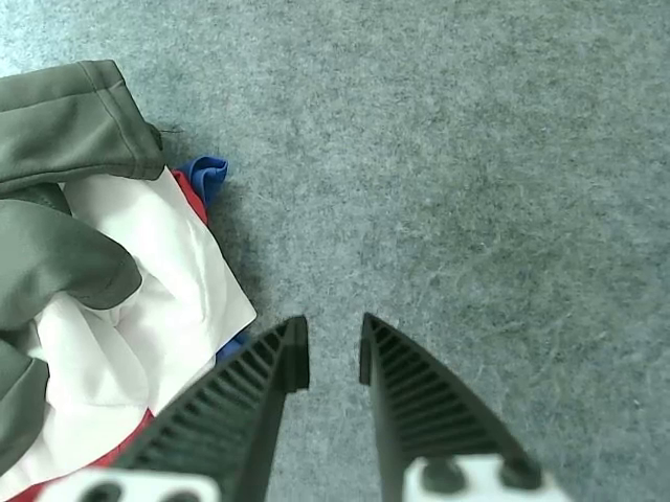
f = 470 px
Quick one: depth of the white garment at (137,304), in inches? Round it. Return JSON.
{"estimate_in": 9}

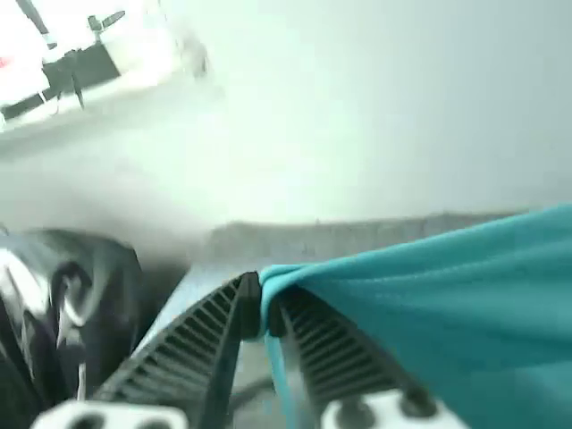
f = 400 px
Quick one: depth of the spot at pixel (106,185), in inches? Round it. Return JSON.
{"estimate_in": 29}

